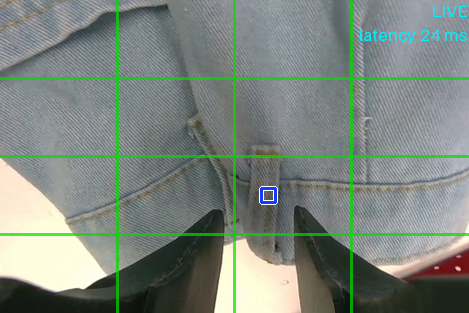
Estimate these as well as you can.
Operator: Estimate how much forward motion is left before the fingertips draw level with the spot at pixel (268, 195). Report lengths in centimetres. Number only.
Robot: 0.8
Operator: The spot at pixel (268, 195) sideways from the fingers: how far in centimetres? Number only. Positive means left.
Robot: -0.4
